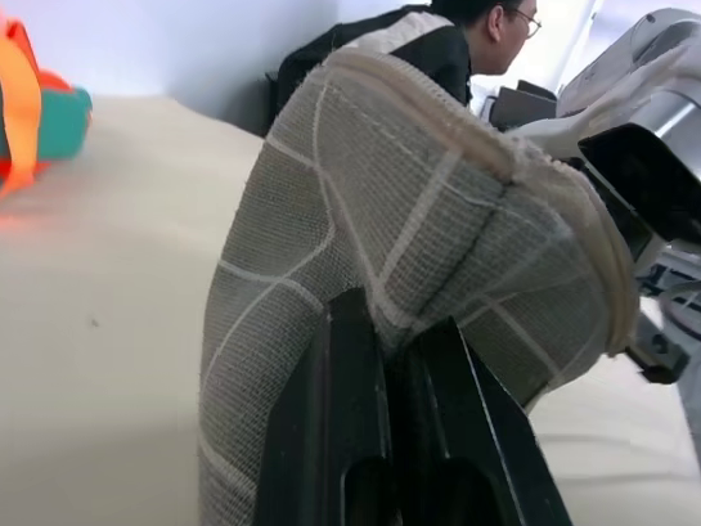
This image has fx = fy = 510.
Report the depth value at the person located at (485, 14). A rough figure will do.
107 cm
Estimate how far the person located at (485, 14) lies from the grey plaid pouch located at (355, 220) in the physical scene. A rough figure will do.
115 cm
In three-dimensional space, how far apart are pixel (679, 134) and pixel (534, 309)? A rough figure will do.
5 cm
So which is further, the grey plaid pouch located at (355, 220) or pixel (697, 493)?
pixel (697, 493)
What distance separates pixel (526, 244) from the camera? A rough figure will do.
7 cm
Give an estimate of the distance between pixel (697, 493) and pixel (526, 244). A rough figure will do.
33 cm
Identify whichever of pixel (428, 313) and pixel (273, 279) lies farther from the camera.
pixel (273, 279)
